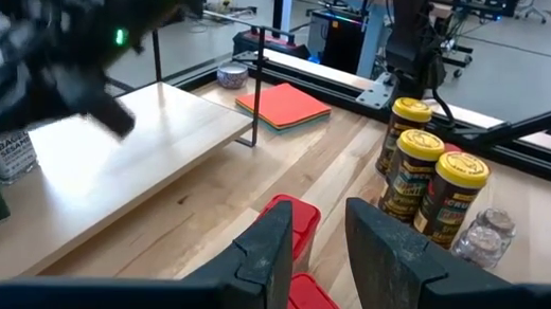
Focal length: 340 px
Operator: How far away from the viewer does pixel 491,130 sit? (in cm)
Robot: about 54.0 centimetres
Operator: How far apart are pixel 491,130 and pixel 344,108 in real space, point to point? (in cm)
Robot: about 25.0 centimetres
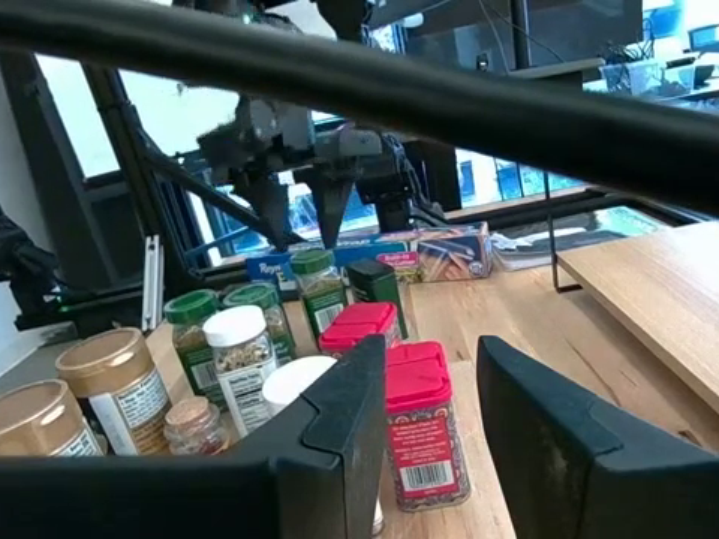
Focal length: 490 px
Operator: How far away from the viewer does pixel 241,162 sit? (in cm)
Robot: about 41.7 centimetres
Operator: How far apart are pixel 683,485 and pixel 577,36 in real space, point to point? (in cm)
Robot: about 331.5 centimetres
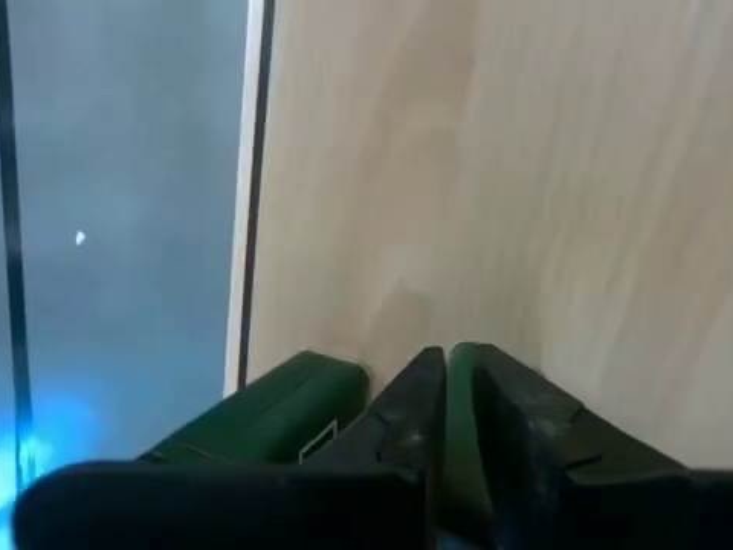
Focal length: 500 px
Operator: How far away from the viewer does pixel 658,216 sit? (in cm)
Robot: about 13.2 centimetres
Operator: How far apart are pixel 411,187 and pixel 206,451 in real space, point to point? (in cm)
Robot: about 9.7 centimetres
